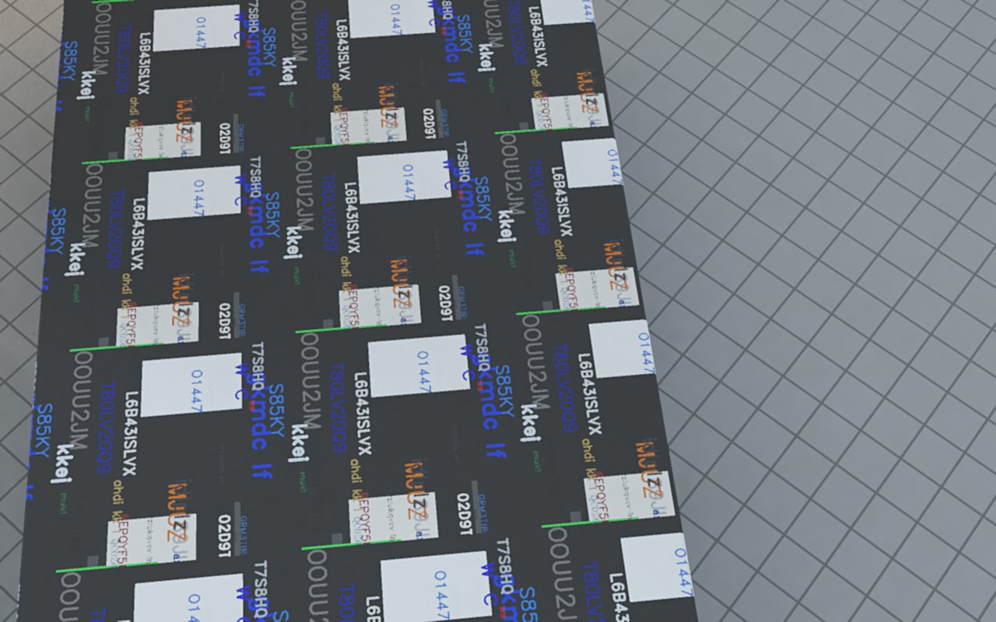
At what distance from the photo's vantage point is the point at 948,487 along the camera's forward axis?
1.180ft

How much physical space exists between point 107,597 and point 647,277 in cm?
19.2

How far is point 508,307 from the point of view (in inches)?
12.36

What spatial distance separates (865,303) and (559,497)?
14.8 cm

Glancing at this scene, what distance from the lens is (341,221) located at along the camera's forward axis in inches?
12.79

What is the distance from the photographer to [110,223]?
323 mm

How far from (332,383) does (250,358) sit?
0.022m

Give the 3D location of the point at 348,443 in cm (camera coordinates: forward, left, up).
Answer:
(29.7, 3.6, -3.2)

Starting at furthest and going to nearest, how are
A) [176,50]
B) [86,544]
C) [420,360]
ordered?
[176,50] → [420,360] → [86,544]

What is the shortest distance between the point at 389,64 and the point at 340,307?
0.078 m

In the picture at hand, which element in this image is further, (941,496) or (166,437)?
(941,496)

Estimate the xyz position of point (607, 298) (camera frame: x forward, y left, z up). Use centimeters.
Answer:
(31.6, -2.8, 0.3)

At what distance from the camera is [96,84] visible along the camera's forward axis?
1.127 feet

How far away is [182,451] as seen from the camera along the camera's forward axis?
29.5 cm

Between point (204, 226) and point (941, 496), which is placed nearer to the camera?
point (204, 226)

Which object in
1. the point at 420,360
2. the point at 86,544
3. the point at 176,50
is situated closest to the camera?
the point at 86,544

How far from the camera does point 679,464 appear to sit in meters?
0.362

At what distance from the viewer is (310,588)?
281 millimetres

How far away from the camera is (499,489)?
29.2cm

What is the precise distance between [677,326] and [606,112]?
77 mm

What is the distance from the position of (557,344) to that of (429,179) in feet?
0.195

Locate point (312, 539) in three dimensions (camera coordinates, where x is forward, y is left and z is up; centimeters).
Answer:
(28.6, 4.3, -5.4)

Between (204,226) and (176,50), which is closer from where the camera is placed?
(204,226)
